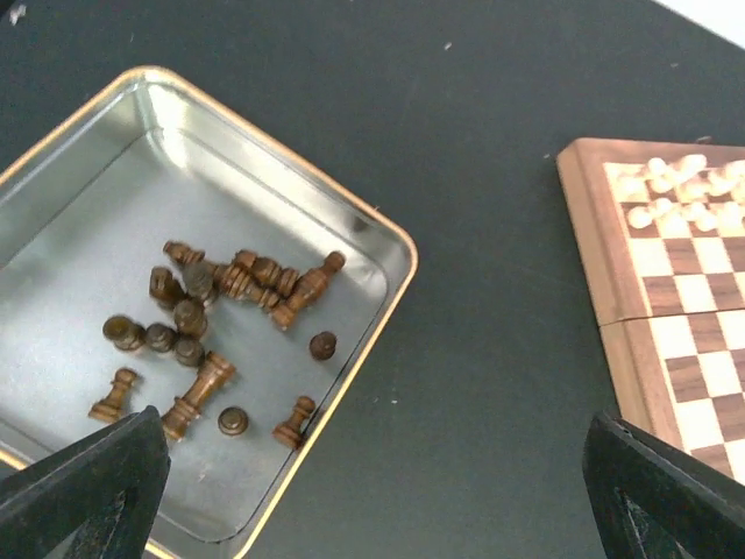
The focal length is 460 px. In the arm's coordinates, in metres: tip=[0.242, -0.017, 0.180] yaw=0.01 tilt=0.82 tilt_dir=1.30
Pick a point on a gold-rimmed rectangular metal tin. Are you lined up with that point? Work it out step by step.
Gold-rimmed rectangular metal tin: pixel (154, 163)
Going straight down, the gripper lands at: (290, 439)
Offset right in the image ≈ -0.092 m
Offset up in the image ≈ 0.158 m
Image right, in the arm's axes = (cos(yaw), sin(yaw)) = (cos(0.01), sin(0.01)) = (1.000, 0.010)
Image up, in the arm's axes = (-sin(yaw), cos(yaw)) = (-0.010, 1.000)
Move = offset right × image right + offset up × image up = -0.092 × (1.000, 0.010) + 0.158 × (-0.010, 1.000) = (-0.094, 0.157) m
New position = tip + move = (0.242, -0.017) + (-0.094, 0.157) = (0.148, 0.140) m
Distance to move = √((-0.094)² + 0.157²) = 0.183 m
Lined up (within 0.02 m)? 0.183 ≥ 0.02, so no
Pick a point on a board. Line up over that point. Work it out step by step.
Board: pixel (655, 209)
Going straight down, the gripper lands at: (290, 439)
Offset right in the image ≈ 0.253 m
Offset up in the image ≈ 0.163 m
Image right, in the arm's axes = (cos(yaw), sin(yaw)) = (cos(0.01), sin(0.01)) = (1.000, 0.010)
Image up, in the arm's axes = (-sin(yaw), cos(yaw)) = (-0.010, 1.000)
Move = offset right × image right + offset up × image up = 0.253 × (1.000, 0.010) + 0.163 × (-0.010, 1.000) = (0.251, 0.166) m
New position = tip + move = (0.242, -0.017) + (0.251, 0.166) = (0.493, 0.149) m
Distance to move = √(0.251² + 0.166²) = 0.301 m
Lined up before moving (within 0.02 m)? 0.301 ≥ 0.02, so no
